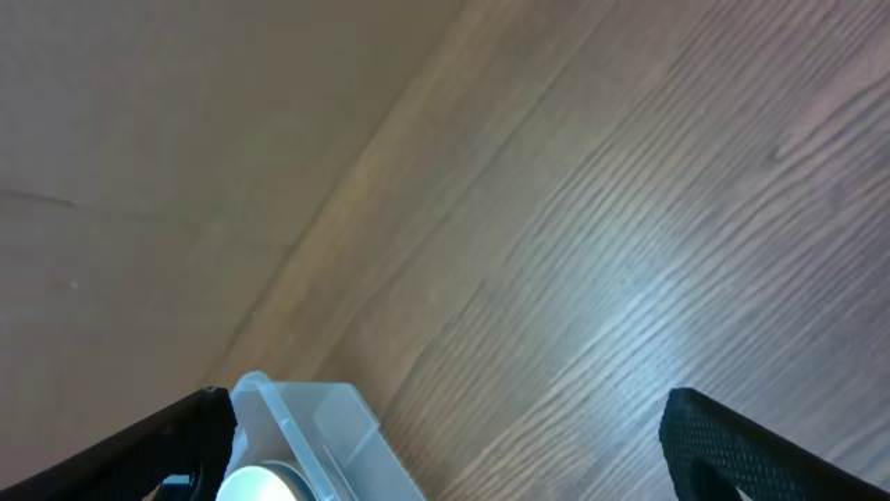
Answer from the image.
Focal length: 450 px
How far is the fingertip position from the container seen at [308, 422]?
39.6 centimetres.
